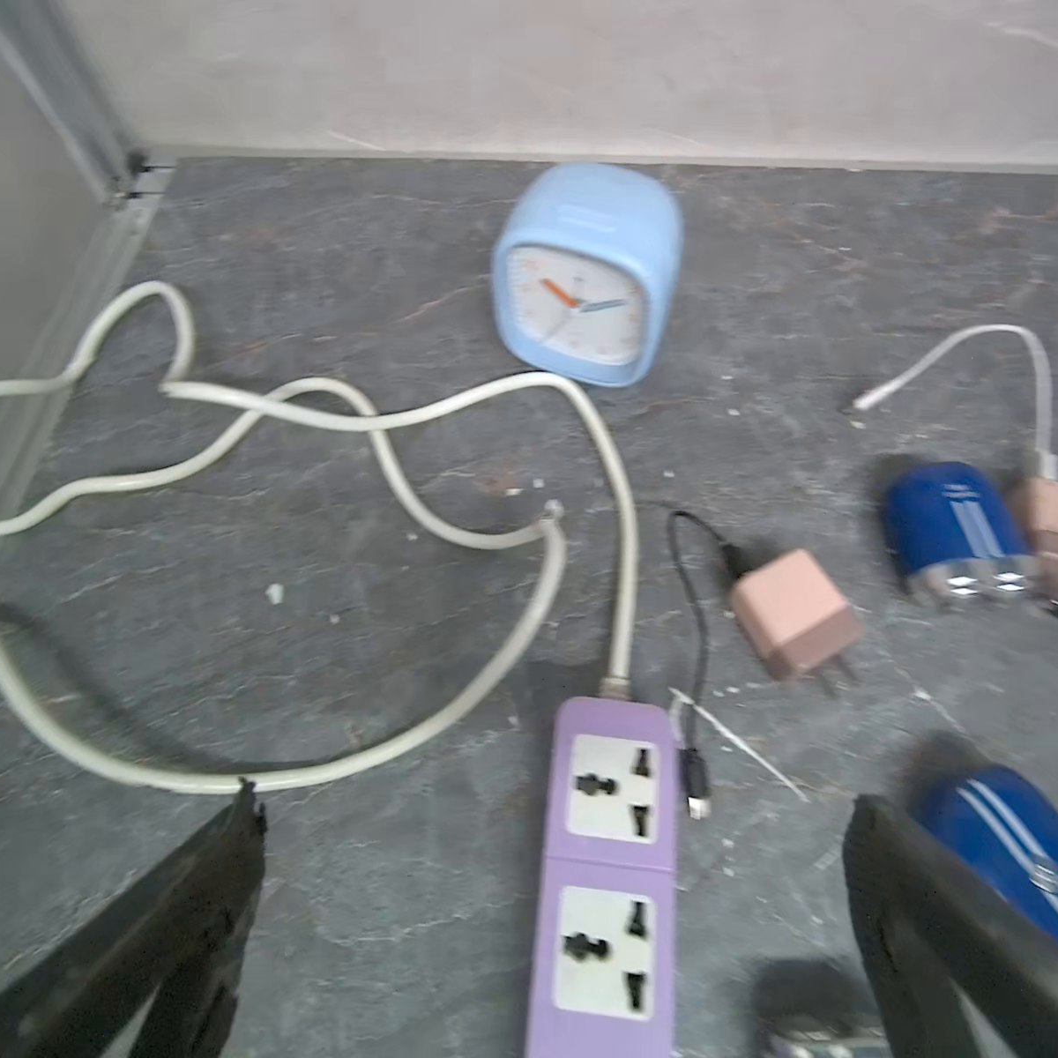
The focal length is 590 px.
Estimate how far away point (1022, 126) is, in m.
0.45
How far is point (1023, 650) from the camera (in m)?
0.29
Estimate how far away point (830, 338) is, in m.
0.37
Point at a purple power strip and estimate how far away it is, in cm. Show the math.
Position in the image: (611, 878)
Endpoints: (539, 876), (675, 880)
Size in the image = √((675 − 539)² + (880 − 876)²) = 136 px
Actual size ≈ 5.0 cm
Distance from the camera = focal length × actual size ÷ size in the image = 590 × 5.0 ÷ 136 = 21.7 cm
